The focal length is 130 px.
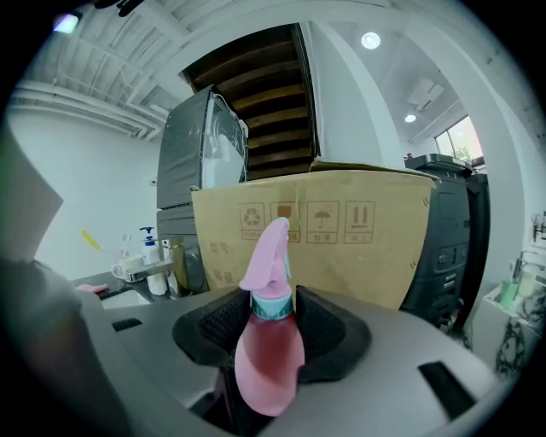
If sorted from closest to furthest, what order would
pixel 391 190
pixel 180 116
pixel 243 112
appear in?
1. pixel 391 190
2. pixel 180 116
3. pixel 243 112

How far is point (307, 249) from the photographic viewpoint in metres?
0.21

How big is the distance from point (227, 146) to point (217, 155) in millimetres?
117

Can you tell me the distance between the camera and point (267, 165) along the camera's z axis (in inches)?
79.62

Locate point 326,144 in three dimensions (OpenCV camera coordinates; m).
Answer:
(0.674, -0.960, 1.392)

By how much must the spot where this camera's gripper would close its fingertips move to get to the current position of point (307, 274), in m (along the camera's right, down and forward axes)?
(0.071, 0.042, 0.112)

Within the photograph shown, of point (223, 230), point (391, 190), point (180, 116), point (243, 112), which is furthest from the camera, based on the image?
point (243, 112)

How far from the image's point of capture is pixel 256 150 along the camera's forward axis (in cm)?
179.8

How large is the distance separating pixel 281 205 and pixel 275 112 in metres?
1.75

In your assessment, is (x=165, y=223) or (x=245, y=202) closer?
(x=245, y=202)

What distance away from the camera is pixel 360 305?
6.0 cm

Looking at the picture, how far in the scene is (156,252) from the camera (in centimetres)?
28.6

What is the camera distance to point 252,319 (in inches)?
3.65

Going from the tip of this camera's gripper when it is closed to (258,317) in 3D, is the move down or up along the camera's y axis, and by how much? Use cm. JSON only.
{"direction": "down", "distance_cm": 2.6}

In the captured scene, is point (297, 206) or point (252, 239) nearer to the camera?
point (297, 206)

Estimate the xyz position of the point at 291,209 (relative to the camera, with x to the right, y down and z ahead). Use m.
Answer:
(0.031, -0.020, 0.205)

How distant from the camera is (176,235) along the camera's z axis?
2.252ft

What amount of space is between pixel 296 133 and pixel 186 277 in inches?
74.80

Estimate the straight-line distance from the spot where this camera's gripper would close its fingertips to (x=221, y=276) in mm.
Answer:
231

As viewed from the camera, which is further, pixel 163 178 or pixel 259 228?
pixel 163 178

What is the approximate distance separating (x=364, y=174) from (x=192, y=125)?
37.34 inches

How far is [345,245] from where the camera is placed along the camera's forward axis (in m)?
0.19

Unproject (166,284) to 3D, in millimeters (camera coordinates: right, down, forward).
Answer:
(-318, 190, 303)

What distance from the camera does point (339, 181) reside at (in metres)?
0.18

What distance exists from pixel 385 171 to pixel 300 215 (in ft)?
0.50

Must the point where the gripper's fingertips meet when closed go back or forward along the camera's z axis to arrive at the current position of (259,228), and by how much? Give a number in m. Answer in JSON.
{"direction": "forward", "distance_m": 0.122}

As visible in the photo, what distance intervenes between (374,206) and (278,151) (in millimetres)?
1970
